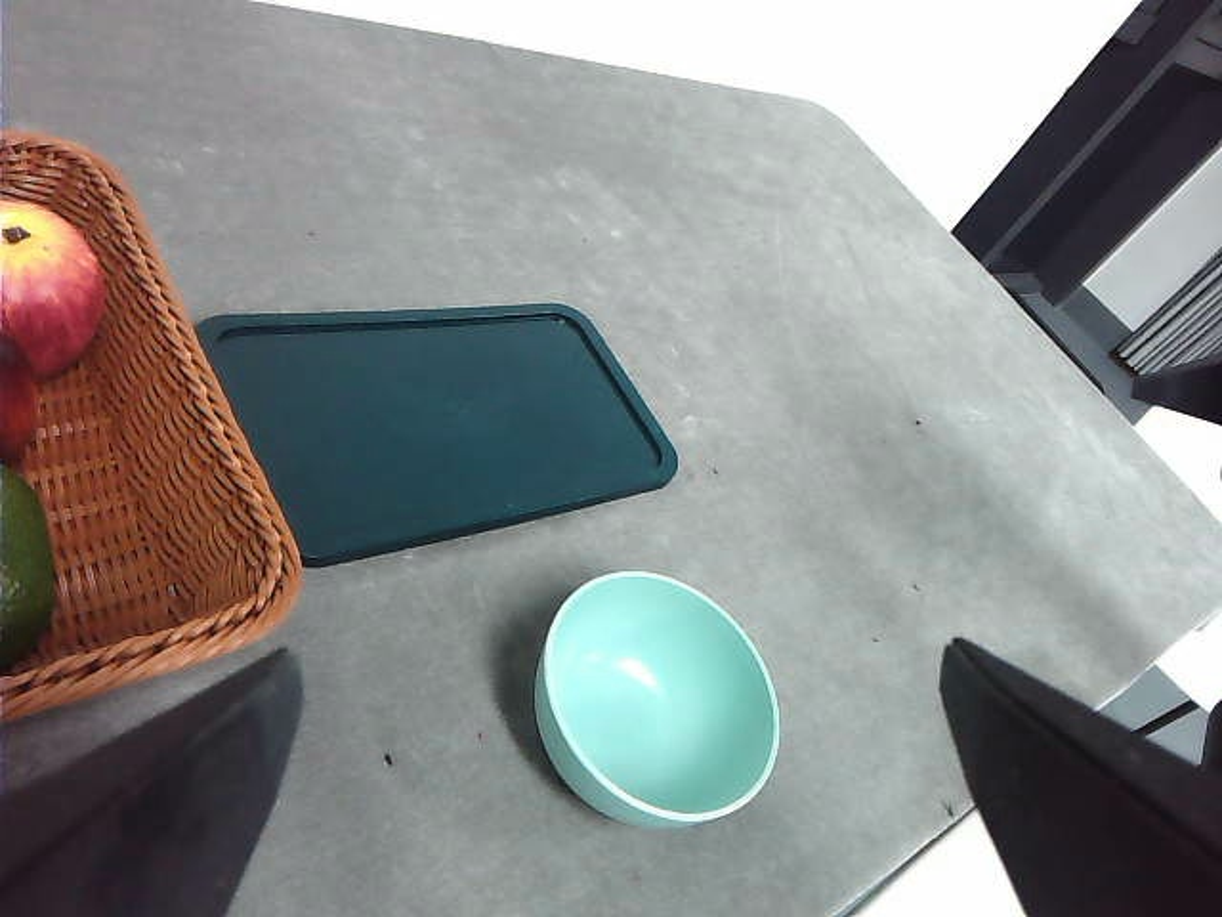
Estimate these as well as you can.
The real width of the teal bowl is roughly 12 cm.
